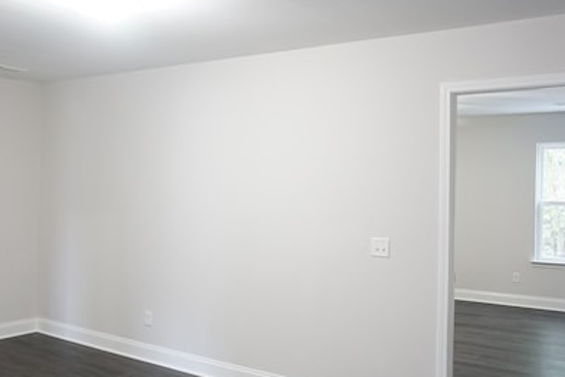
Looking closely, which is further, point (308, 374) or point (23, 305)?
point (23, 305)

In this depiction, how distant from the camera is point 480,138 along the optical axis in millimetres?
8372

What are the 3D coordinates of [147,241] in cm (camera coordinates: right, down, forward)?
(-115, 44, 497)

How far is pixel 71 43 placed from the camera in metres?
4.00

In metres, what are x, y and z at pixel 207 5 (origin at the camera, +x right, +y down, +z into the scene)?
(-0.39, -0.96, 3.10)

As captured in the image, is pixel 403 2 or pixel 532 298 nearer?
pixel 403 2

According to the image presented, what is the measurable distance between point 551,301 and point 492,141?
218 cm

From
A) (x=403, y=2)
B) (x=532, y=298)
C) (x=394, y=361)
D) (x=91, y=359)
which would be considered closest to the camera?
(x=403, y=2)

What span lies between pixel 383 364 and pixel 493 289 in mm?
4883

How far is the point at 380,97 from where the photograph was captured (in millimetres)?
3873

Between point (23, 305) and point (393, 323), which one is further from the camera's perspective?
point (23, 305)

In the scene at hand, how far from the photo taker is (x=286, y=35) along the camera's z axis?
12.4ft

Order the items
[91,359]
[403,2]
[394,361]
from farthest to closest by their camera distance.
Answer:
[91,359] > [394,361] > [403,2]

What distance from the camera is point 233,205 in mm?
4496

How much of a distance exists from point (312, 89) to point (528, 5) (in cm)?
146

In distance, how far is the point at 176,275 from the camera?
4791 millimetres

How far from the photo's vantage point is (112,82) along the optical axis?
522cm

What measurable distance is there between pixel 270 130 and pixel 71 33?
1.51 metres

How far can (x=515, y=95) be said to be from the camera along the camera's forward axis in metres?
6.28

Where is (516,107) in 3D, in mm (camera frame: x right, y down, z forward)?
(2796, -975, 7389)

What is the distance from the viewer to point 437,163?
3.68 m

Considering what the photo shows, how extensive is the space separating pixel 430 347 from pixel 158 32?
8.41ft

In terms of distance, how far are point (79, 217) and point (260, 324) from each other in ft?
7.14
